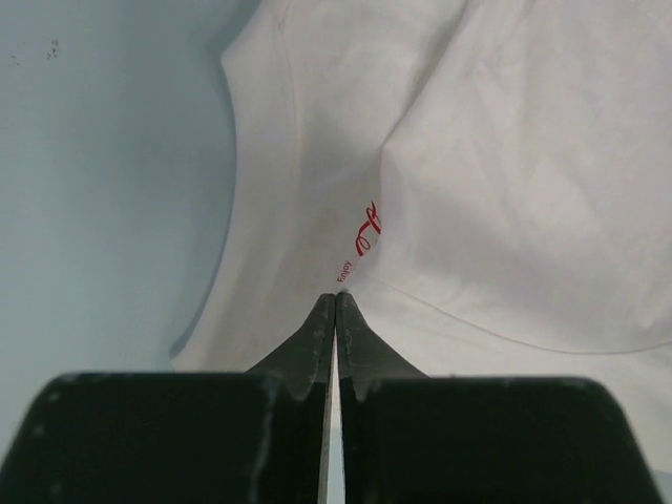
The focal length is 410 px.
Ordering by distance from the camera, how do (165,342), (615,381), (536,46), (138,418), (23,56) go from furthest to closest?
(615,381) > (165,342) > (536,46) > (23,56) > (138,418)

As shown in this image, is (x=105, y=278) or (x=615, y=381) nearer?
(x=105, y=278)

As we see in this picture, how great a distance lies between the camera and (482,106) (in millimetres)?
179

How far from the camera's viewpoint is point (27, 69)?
15.3 centimetres

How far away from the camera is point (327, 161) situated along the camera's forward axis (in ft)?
0.583

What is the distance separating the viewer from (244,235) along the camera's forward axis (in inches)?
7.38

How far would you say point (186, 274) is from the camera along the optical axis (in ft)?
0.633

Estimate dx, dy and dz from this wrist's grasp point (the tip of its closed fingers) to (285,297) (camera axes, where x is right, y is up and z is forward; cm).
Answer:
(-2.3, -0.8, 5.3)

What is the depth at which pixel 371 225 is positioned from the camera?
192mm

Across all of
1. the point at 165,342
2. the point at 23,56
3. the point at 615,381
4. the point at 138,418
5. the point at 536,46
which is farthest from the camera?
the point at 615,381

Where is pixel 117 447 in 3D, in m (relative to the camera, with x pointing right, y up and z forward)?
(-0.017, -0.016, 0.031)

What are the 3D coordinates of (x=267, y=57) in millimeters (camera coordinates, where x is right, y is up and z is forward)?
(-26, 73, 161)

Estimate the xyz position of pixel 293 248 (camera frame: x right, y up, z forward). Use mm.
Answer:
(-19, -1, 192)

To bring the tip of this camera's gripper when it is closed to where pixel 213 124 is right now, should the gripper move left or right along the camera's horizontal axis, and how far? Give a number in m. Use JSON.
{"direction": "left", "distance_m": 0.048}

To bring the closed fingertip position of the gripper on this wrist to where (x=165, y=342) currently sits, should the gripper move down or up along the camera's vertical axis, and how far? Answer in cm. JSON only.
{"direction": "down", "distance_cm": 3.1}

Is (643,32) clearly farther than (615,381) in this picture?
No

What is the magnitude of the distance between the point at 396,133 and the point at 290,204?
0.055 metres

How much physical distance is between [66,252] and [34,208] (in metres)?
0.022

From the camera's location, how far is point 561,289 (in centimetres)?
22.3

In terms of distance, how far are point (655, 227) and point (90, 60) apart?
10.93 inches

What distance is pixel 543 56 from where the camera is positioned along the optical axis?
0.177 m

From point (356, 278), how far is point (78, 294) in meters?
0.130

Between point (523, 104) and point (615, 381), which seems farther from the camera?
point (615, 381)

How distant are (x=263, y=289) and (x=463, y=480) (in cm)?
17.5

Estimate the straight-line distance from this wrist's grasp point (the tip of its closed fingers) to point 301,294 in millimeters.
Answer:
56

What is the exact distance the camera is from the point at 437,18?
16.6 centimetres

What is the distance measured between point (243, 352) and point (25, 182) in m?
0.121
